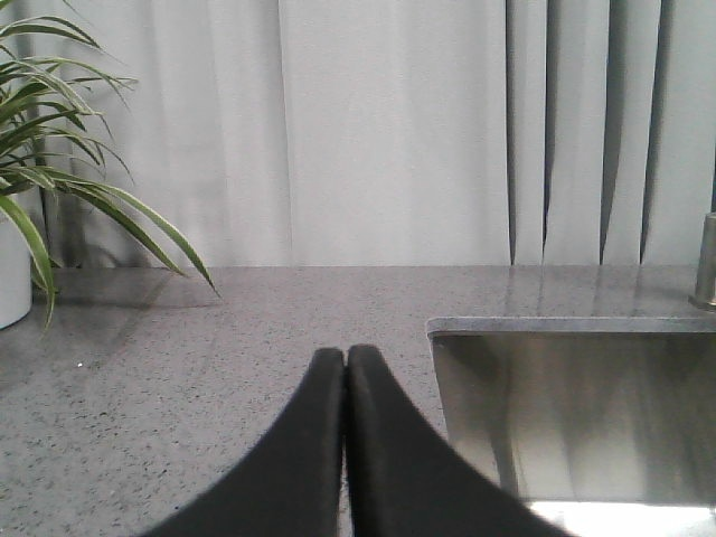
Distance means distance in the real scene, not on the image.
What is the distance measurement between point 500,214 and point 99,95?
0.520m

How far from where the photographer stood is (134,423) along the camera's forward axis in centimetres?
37.2

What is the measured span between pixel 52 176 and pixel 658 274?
657mm

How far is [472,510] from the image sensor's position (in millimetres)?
62

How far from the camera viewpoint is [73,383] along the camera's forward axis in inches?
16.86

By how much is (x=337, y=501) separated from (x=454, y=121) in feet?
2.091

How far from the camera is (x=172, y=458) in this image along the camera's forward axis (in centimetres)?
33.3

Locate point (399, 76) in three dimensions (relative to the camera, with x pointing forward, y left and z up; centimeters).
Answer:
(65.7, -6.8, 19.9)

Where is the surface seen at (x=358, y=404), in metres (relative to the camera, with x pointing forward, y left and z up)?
(0.090, -0.003, -0.026)

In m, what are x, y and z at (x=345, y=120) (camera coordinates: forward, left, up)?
(0.669, -0.003, 0.151)

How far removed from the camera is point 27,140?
1.847ft

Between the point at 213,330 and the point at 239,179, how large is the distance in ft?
0.782

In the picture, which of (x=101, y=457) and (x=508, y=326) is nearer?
(x=101, y=457)

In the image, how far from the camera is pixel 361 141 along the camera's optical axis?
676mm

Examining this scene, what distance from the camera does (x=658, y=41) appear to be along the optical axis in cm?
61.7

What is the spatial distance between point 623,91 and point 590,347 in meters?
0.303

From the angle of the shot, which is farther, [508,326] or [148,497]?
[508,326]

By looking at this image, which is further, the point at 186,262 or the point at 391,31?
the point at 186,262

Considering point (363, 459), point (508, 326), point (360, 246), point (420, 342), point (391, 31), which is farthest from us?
point (360, 246)

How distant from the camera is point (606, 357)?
542 millimetres

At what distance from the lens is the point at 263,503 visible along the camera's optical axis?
0.209 feet

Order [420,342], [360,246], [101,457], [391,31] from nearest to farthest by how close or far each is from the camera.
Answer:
1. [101,457]
2. [420,342]
3. [391,31]
4. [360,246]

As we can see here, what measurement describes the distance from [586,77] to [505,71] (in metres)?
0.092
